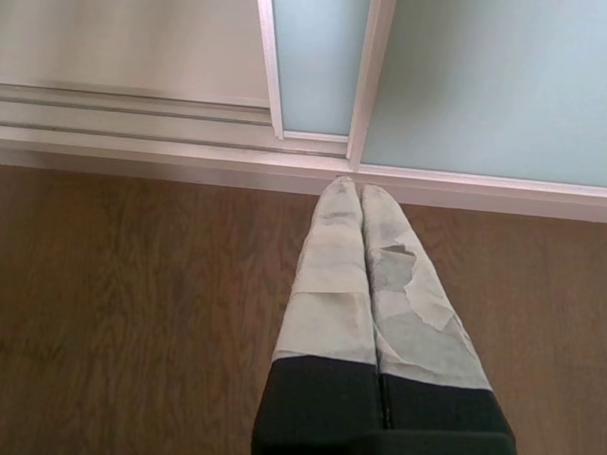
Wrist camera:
If I'm looking through this camera, how far away is the spot at pixel (115, 237)?
27.4 inches.
Say whether the spot at pixel (53, 313) is located less than 40 inches from the camera that shot this. Return a boolean.
True
How much distance lies between the spot at pixel (193, 382) and the spot at pixel (37, 42), point to point?
21.4 inches.
In three-dimensional space, how far apart are the spot at pixel (537, 201) and the spot at pixel (115, 237)?
23.6 inches.
How far away does the spot at pixel (134, 193) sit from the point where this was shot?
28.3 inches.
